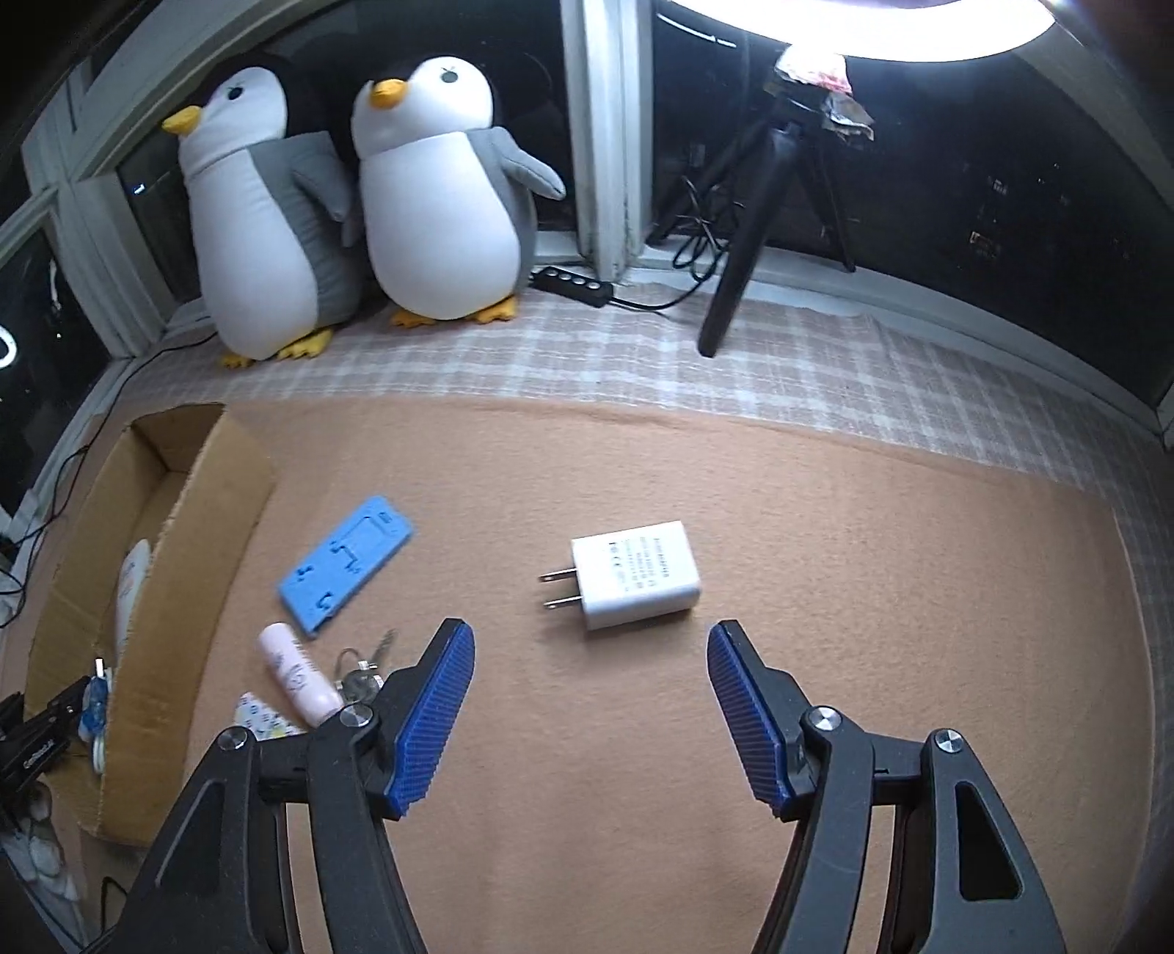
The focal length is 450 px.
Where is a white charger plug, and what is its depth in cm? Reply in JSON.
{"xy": [632, 577], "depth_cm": 17.2}
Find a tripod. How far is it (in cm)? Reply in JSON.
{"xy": [742, 243], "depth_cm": 22.6}
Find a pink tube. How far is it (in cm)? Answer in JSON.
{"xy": [298, 683], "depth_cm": 15.5}
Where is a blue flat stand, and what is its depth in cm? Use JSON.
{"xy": [345, 562], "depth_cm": 20.0}
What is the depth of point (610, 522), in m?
0.212
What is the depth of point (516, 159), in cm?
22.4
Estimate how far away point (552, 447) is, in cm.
23.8
